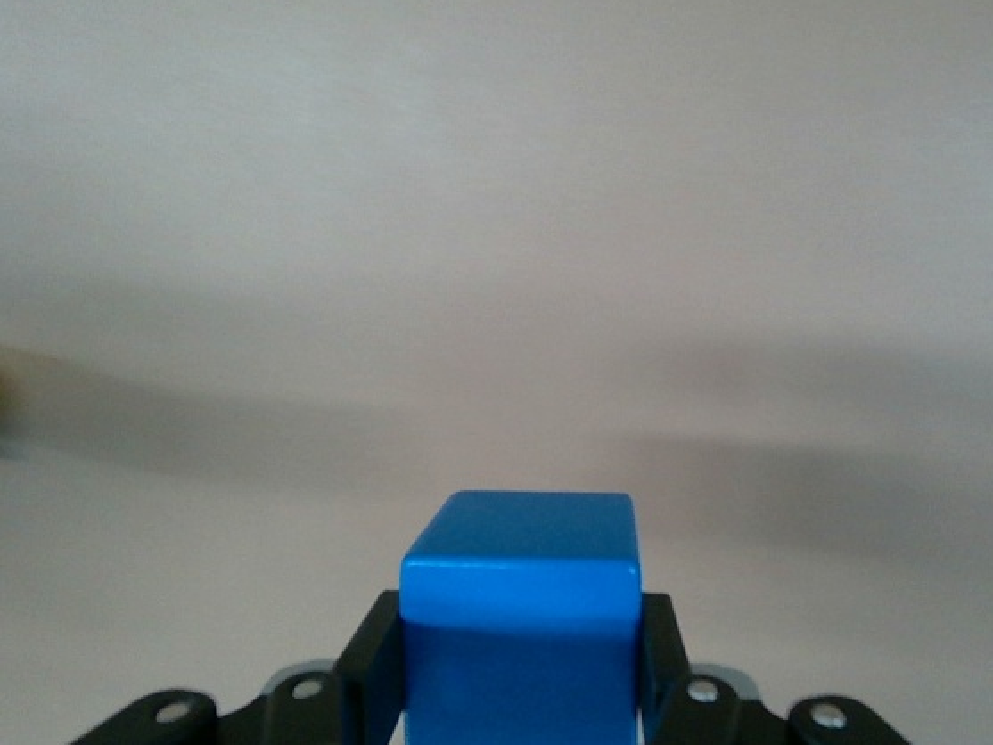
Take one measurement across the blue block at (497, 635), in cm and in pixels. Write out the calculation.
Actual size: about 4.6 cm
Opposite edges: (404, 634), (636, 638)
Apparent size = sqrt((636 - 404)^2 + (638 - 634)^2) = 232 px
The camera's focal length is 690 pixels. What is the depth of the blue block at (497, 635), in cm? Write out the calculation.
Depth = focal length * actual size / apparent size = 690 * 4.6 / 232 = 13.7 cm
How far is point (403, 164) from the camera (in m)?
0.36
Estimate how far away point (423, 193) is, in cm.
35.9
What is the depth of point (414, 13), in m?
0.34
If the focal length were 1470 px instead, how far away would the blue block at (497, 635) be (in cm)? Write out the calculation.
Depth = focal length * actual size / apparent size = 1470 * 4.6 / 232 = 29.1 cm
